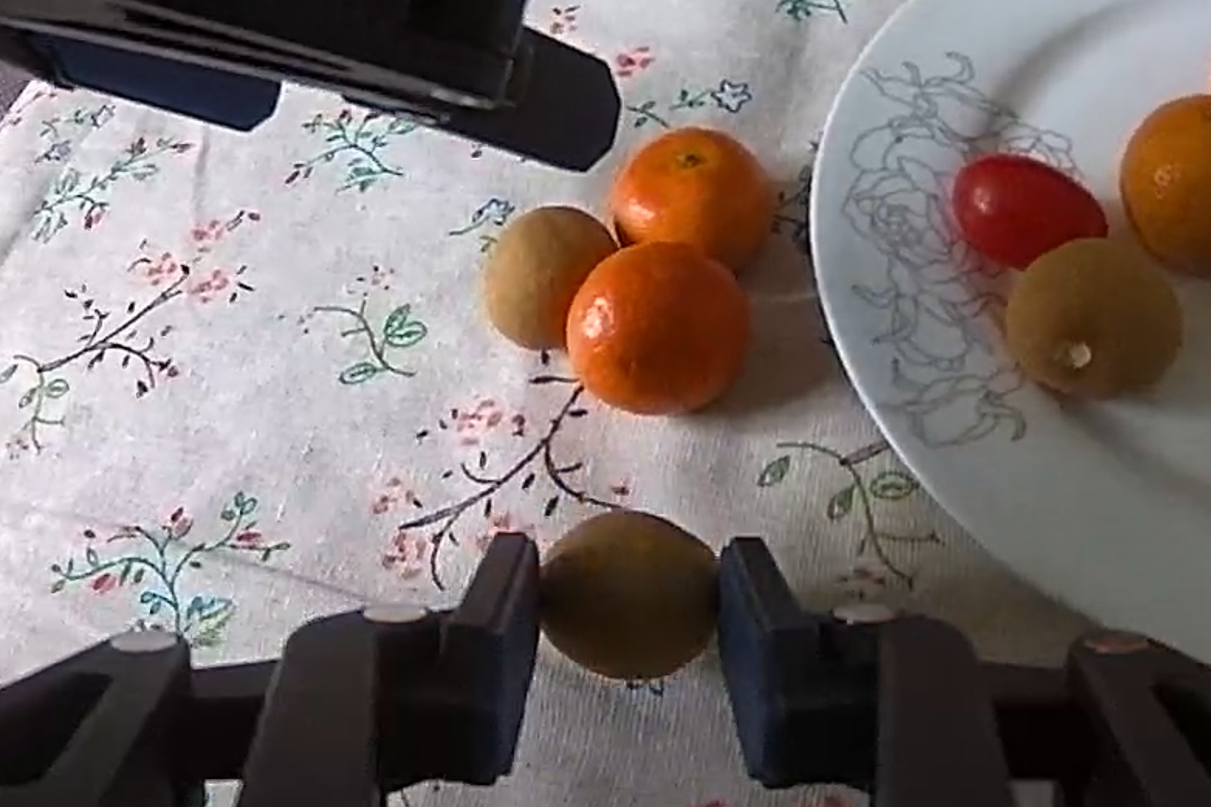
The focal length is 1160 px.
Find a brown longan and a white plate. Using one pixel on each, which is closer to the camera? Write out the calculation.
Brown longan: at (631, 592), depth ≈ 13.5 cm
White plate: at (1180, 491), depth ≈ 17.5 cm
Depths: 13.5 < 17.5
Closer: brown longan
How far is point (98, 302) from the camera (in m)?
0.285
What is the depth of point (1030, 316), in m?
0.187
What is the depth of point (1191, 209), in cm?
19.1
